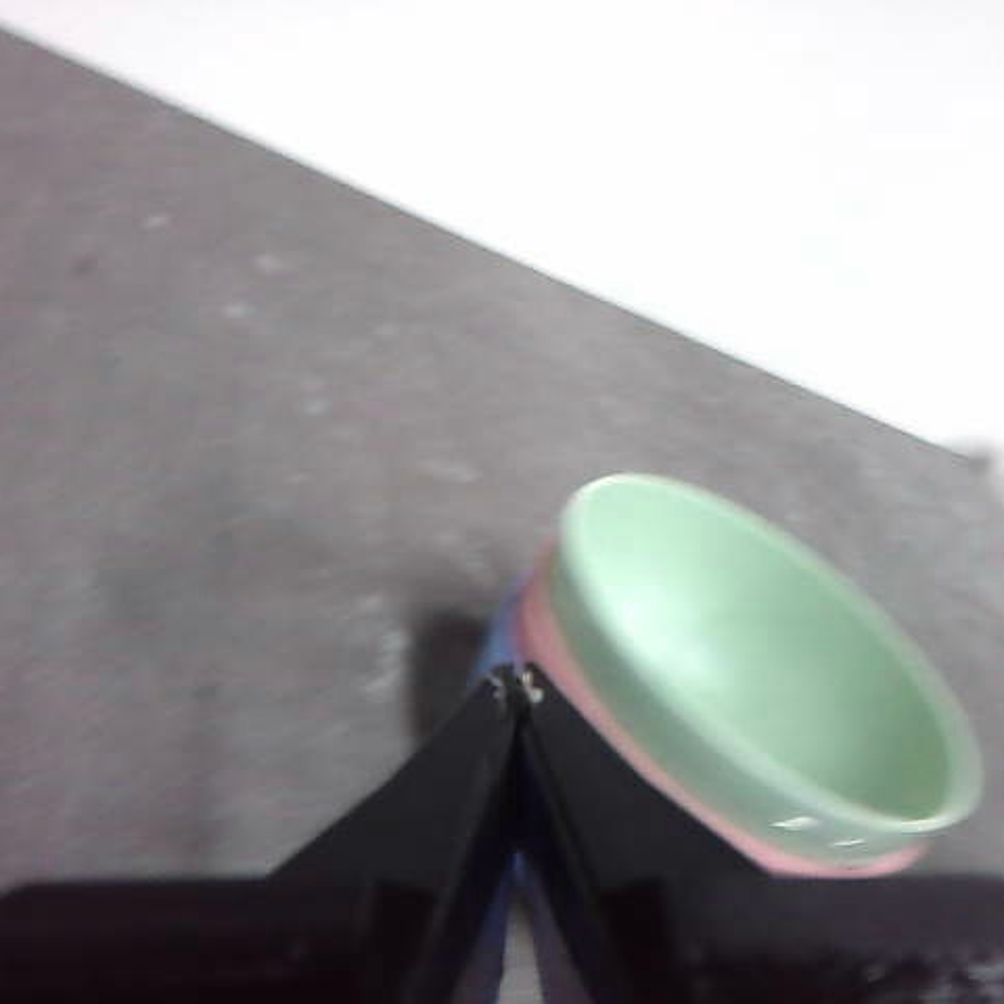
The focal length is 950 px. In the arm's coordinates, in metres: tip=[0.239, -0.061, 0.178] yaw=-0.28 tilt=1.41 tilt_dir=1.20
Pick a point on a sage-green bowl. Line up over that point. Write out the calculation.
Sage-green bowl: pixel (743, 664)
Spot straight below the gripper: below the picture
Error right in the picture ≈ 0.150 m
Error up in the picture ≈ 0.185 m
Picture right, in the arm's axes = (cos(yaw), sin(yaw)) = (cos(-0.28), sin(-0.28)) = (0.961, -0.276)
Picture up, in the arm's axes = (-sin(yaw), cos(yaw)) = (0.276, 0.961)
Move = error right * picture right + error up * picture up = 0.150 * (0.961, -0.276) + 0.185 * (0.276, 0.961) = (0.195, 0.136) m
Goal = tip + move = (0.239, -0.061) + (0.195, 0.136) = (0.434, 0.075) m
Length of the move = sqrt(0.195^2 + 0.136^2) = 0.238 m
Lined up already (within 0.02 m)? 0.238 >= 0.02, so no
